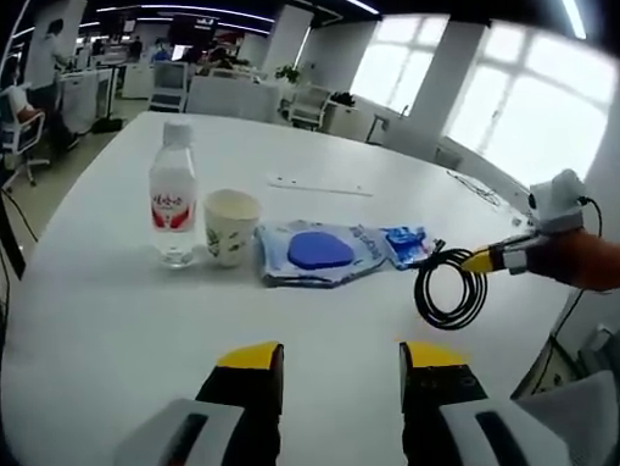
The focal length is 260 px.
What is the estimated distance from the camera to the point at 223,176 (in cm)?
52.8

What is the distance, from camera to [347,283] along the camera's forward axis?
1.196ft

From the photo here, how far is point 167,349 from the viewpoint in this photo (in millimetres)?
208

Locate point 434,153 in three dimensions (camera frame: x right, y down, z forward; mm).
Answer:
(1454, -959, 2701)

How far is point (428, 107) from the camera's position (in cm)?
270.2

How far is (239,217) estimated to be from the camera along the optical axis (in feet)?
0.935

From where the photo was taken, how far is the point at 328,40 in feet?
15.851

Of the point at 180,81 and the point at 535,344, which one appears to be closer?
the point at 535,344

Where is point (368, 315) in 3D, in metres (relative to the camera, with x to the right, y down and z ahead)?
(0.076, 0.109, 0.323)

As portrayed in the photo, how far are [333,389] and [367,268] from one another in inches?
8.02

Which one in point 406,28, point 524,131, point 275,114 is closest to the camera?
point 275,114

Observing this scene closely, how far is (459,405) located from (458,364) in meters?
0.027

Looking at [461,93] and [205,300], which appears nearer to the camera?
[205,300]

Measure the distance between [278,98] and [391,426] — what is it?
1305 mm

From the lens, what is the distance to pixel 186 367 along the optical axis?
0.201 m

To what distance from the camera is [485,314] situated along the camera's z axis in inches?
14.95

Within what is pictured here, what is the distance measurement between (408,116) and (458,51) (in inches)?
45.48

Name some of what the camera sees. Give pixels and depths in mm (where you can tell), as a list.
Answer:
- water bottle [173, 204]
- white table [116, 320]
- black coiled cable [453, 287]
- blue tissue pack [406, 243]: 463 mm
- paper cup [230, 226]: 286 mm
- thin white strip [320, 186]: 627 mm
